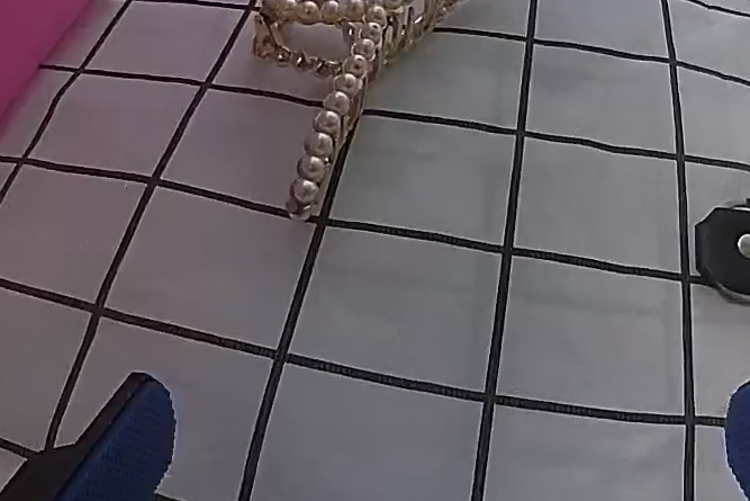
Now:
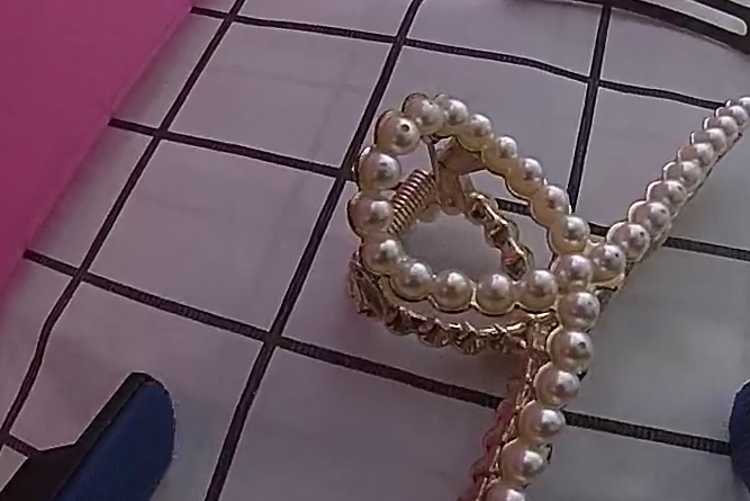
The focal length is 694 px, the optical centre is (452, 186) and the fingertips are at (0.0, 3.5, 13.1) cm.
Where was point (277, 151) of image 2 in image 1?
out of view
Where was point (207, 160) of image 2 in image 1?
[163, 8]
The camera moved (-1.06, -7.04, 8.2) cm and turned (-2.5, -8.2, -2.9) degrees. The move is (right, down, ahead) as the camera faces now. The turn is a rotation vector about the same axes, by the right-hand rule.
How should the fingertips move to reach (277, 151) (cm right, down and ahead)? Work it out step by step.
In image 1: out of view, so can't triangulate
Depth ≈ 14.8 cm
Right of the camera = (x - centre x) · depth / focal length = (277 - 452) · 14.8 / 694 = -3.7 cm
Down from the camera = (y - centre y) · depth / focal length = (151 - 186) · 14.8 / 694 = -0.7 cm
From the fingertips = (right, down, depth) - fingertips = (-3.7, -0.7, 14.8) - (0.0, 3.5, 13.1) = (-3.7, -4.2, 1.7) cm
Between the fingers? no
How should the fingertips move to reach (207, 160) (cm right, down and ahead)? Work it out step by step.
In image 1: (163, 8)
Lens distortion: too large to triangulate
Depth ≈ 14.7 cm
Right of the camera ≈ -5.4 cm
Down from the camera ≈ -0.6 cm
From the fingertips = (right, down, depth) - fingertips = (-5.4, -0.6, 14.7) - (0.0, 3.5, 13.1) = (-5.4, -4.1, 1.6) cm
Between the fingers? no
